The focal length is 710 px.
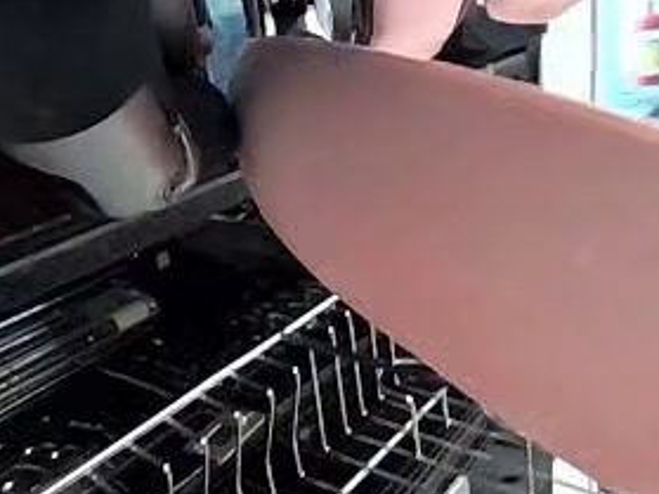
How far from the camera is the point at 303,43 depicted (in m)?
0.094

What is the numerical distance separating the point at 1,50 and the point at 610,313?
0.060m

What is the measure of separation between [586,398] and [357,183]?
3.2 centimetres

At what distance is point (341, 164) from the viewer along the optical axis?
0.279ft

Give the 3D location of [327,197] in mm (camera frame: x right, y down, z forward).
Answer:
(0, -6, 88)

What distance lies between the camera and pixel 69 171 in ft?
0.315

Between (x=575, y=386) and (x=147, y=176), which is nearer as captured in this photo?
(x=575, y=386)

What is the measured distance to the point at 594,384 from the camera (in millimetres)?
69

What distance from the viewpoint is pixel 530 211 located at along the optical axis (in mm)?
69

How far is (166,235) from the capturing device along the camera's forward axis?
0.262m

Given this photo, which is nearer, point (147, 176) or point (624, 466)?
point (624, 466)

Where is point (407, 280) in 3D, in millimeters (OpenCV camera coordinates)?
(9, 4, 82)

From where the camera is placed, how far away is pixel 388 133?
8.0 cm

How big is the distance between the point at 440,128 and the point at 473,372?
2.6 centimetres

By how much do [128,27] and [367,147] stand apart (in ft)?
0.097

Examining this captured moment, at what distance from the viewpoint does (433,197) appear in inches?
3.01
